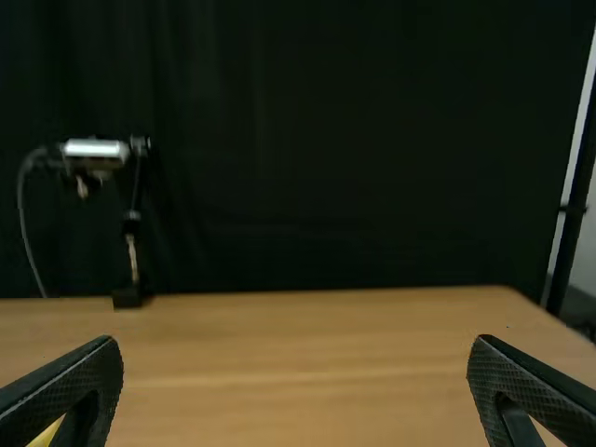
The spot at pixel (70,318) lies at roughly 22.9 inches from the camera.
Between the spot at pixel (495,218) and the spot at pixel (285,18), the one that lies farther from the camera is the spot at pixel (495,218).
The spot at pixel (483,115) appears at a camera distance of 28.0 inches.
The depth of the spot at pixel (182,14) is 25.4 inches.
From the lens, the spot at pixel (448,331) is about 21.6 inches away.
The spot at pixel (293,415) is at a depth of 15.3 inches.
